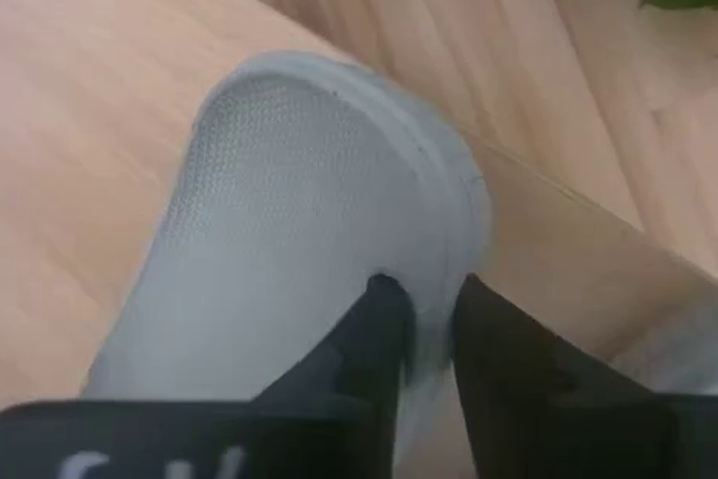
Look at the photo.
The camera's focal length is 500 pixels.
**What distance along the pointing axis separates the jaws from the grey slide at (332,194) in millimetres? Answer in JSON.**
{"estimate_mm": 7}

**Which way to the grey slide at (332,194) from the tool tip, left or right? Answer in JSON.**
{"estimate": "left"}

**From what the wrist cam shows, up or down to be dead-on the grey slide at (332,194)? Answer in JSON.**
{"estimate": "up"}

